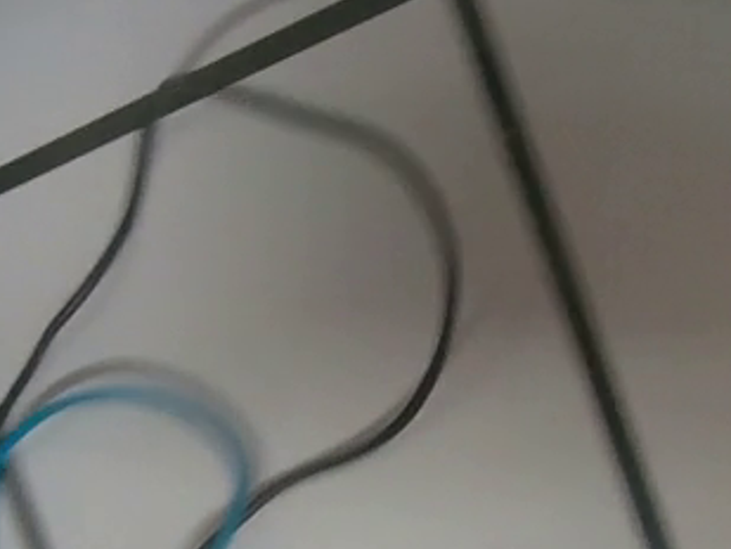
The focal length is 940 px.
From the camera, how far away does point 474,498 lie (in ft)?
0.421

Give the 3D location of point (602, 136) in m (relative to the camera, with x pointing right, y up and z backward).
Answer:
(0.030, 0.017, -0.116)

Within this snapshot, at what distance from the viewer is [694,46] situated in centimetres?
11.0

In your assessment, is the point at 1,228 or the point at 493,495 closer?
the point at 493,495

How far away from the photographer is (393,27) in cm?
12.4

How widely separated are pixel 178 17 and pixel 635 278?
0.074m

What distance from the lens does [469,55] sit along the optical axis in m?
0.121

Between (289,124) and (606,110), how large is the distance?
0.044 m

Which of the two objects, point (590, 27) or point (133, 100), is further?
point (133, 100)

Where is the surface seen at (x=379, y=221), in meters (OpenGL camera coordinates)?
(0.002, 0.007, -0.129)

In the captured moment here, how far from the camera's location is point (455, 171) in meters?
0.124

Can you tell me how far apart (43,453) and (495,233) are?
8.5 centimetres

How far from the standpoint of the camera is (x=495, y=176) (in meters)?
0.122

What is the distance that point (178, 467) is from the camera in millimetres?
147

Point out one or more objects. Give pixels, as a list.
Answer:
- black strand (429,379)

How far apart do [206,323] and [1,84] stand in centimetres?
5.0

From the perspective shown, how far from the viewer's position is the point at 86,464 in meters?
0.153
